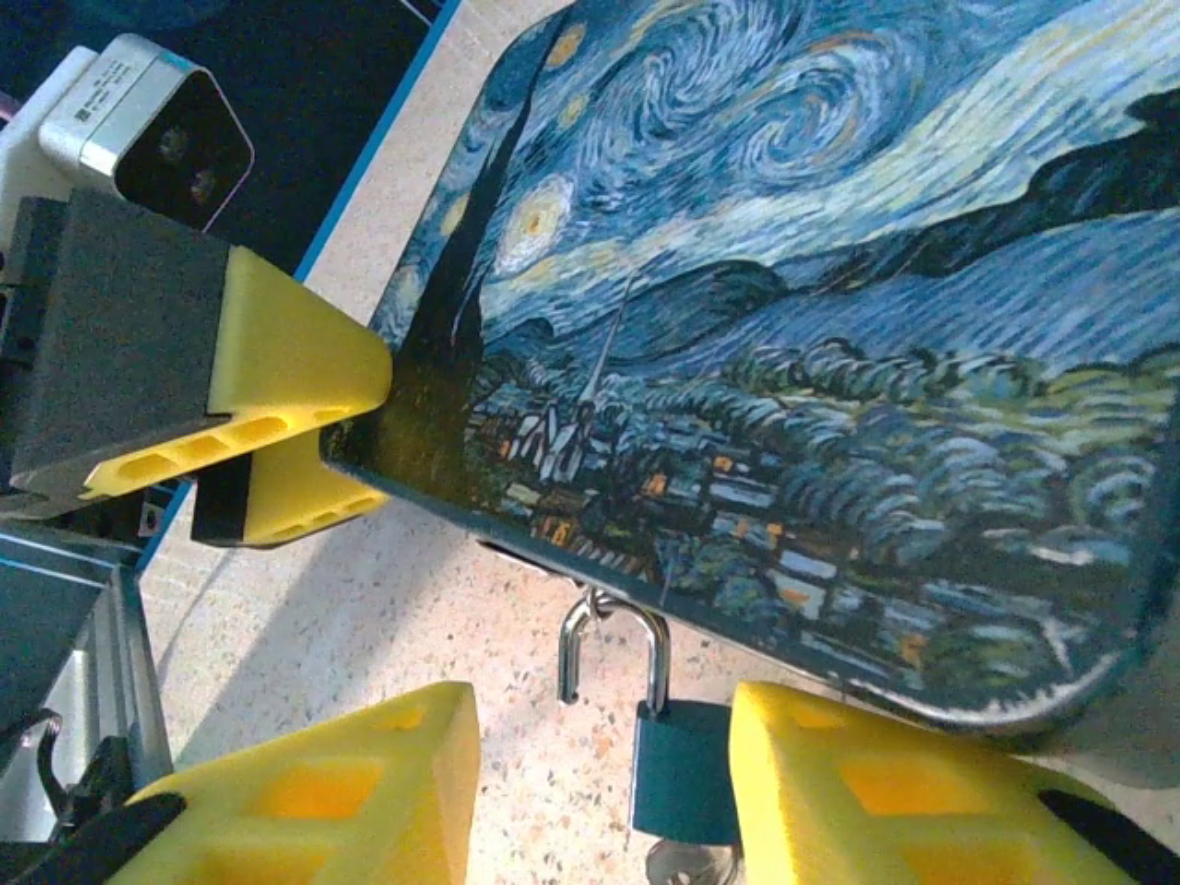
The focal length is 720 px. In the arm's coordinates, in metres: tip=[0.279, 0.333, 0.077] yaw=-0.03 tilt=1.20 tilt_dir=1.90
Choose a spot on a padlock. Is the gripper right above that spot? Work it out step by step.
Padlock: pixel (683, 788)
Spot straight below the gripper: (603, 718)
Offset right in the picture ~ -0.021 m (measured in the arm's xy plane; from this camera angle, the point appears right of the landing spot)
Offset up in the picture ~ -0.001 m
Picture right, in the arm's axes = (cos(yaw), sin(yaw)) = (cos(-0.03), sin(-0.03)) = (1.000, -0.030)
Picture up, in the arm's axes = (-sin(yaw), cos(yaw)) = (0.030, 1.000)
Move = offset right * picture right + offset up * picture up = -0.021 * (1.000, -0.030) + (-0.001) * (0.030, 1.000) = (-0.021, 0.000) m
Target = tip + move = (0.279, 0.333) + (-0.021, 0.000) = (0.258, 0.333) m
Distance to move = sqrt((-0.021)**2 + 0.000**2) = 0.021 m
Lined up (within 0.02 m)? 0.021 >= 0.02, so no
